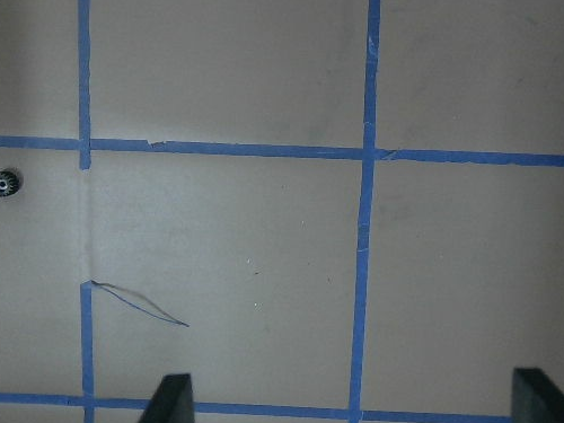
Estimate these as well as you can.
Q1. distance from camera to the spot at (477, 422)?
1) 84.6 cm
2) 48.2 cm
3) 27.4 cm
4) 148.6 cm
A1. 2

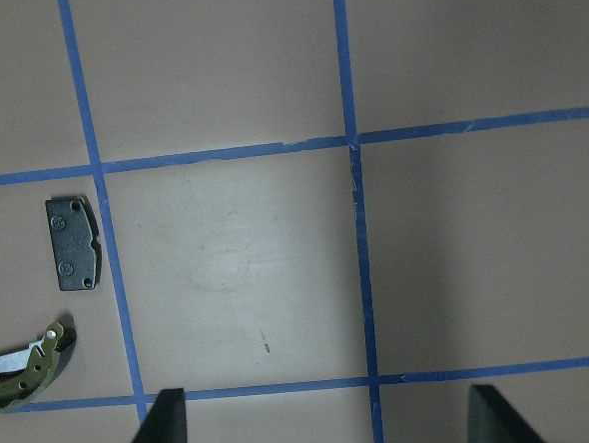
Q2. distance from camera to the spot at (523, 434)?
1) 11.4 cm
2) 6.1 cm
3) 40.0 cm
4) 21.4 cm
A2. 1

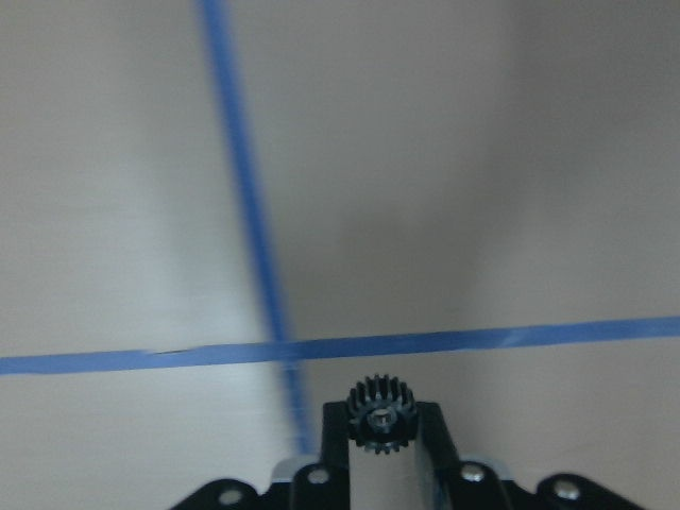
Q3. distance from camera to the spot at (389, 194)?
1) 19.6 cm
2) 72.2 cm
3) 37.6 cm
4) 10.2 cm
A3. 1

